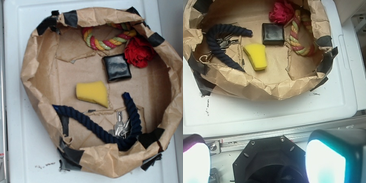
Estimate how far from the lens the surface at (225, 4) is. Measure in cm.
28.2 centimeters
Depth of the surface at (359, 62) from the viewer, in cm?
32.7 centimeters
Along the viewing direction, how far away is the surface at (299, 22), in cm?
29.7 centimeters
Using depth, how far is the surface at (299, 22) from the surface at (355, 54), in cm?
15.2 centimeters
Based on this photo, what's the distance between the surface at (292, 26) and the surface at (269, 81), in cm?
12.9 centimeters
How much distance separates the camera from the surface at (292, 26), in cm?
29.7 centimeters
